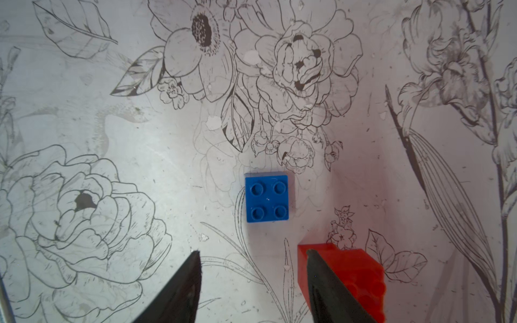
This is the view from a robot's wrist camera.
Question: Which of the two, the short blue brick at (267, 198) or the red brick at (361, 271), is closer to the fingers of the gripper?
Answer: the short blue brick

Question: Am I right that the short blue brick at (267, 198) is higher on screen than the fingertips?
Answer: yes

